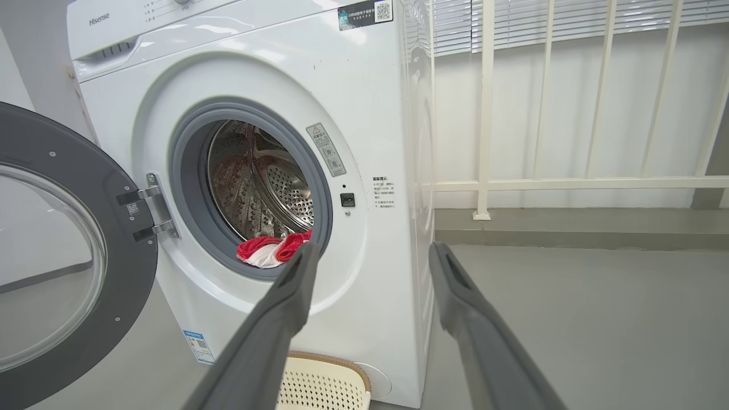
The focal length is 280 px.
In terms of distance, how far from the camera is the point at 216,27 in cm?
38.9

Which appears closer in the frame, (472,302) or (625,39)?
(472,302)

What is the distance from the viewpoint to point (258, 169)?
93.0cm

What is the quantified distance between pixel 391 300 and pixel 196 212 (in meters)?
0.44

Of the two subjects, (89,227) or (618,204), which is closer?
(89,227)

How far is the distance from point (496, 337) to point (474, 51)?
4.773ft

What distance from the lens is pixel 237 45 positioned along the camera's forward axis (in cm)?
39.0

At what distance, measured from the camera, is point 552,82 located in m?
1.18

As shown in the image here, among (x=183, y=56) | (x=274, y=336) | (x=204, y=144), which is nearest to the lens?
(x=274, y=336)

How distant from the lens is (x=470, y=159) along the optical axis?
1365 millimetres

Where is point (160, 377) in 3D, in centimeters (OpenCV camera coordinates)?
(-57.7, 43.3, 76.3)

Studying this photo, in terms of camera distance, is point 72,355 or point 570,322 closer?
point 72,355

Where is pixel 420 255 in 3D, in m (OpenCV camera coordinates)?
(0.102, 0.056, 0.510)

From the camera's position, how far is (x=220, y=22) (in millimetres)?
385

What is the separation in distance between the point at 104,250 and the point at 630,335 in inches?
48.17

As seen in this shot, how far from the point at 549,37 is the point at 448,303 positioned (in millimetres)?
1414

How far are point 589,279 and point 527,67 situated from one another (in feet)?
3.00

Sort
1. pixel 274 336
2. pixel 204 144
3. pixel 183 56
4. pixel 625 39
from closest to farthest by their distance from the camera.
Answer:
pixel 274 336, pixel 183 56, pixel 204 144, pixel 625 39

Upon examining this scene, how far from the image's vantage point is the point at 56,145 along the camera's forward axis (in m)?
0.42

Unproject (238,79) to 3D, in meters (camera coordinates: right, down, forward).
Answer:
(-0.195, -0.226, 0.426)

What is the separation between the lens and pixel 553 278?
0.98 m

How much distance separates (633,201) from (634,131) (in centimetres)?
33.5

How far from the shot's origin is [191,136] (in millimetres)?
498
